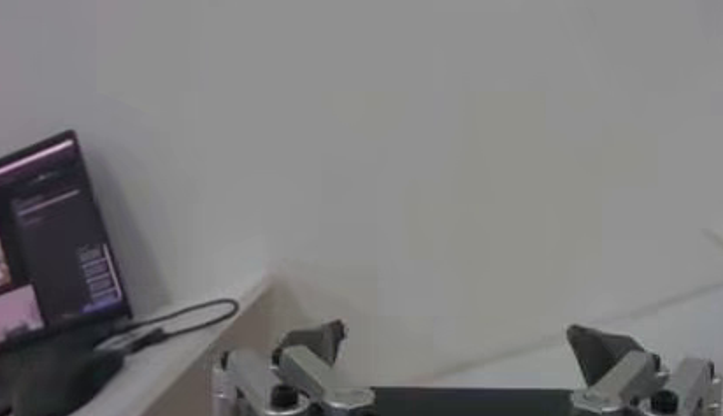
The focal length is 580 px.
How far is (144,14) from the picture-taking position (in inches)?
29.16

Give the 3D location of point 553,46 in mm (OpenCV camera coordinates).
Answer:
(221, -186, 637)

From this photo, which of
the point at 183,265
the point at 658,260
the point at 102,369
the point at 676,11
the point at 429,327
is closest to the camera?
the point at 102,369

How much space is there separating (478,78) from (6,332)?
0.69m

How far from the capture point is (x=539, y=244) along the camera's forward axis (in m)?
0.69

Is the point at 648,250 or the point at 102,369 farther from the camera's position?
the point at 648,250

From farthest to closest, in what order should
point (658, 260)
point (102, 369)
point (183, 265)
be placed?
point (183, 265) → point (658, 260) → point (102, 369)

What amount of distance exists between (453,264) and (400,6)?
31.7 centimetres

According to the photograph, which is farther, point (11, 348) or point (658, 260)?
point (11, 348)

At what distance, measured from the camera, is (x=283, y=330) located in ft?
2.58

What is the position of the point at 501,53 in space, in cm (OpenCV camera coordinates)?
(16.3, -17.9, 65.2)

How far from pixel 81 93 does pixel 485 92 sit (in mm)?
512

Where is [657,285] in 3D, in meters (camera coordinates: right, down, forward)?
(0.359, 0.094, 0.663)

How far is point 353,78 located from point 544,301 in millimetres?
360

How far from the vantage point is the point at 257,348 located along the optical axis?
79.7 centimetres

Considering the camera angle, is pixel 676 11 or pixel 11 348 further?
pixel 11 348

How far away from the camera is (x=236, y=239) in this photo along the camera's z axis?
2.538 feet

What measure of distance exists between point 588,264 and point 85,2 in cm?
70.1

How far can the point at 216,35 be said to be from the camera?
2.380 ft

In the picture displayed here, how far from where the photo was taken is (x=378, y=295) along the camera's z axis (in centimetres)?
74.7

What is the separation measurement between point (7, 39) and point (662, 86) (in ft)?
2.66

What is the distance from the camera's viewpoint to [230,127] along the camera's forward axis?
745 mm

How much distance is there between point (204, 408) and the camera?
83.4cm
